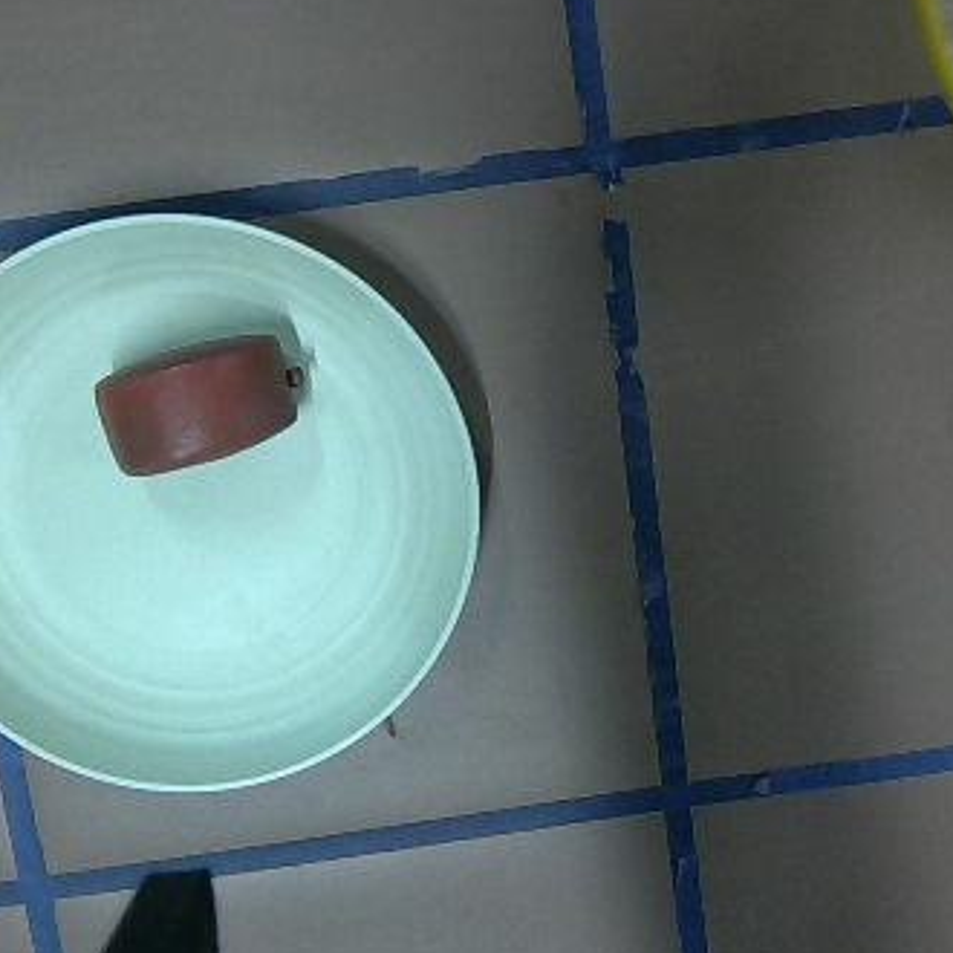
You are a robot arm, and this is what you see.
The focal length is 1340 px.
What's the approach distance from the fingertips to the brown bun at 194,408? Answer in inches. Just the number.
10.6
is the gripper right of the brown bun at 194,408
yep
